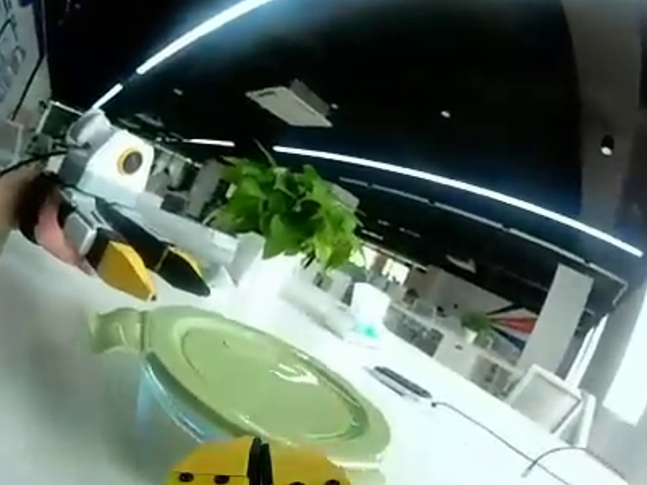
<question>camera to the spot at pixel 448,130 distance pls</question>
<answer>Roughly 11.1 ft.</answer>
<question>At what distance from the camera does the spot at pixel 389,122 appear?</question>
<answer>12.6 ft from the camera.</answer>
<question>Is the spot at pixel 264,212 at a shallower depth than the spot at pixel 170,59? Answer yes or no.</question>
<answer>yes</answer>
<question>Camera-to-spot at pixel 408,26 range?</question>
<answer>Looks like 7.4 ft.</answer>
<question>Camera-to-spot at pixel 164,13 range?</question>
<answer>About 9.7 ft from the camera.</answer>
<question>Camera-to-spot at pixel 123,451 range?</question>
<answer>0.5 ft or so.</answer>
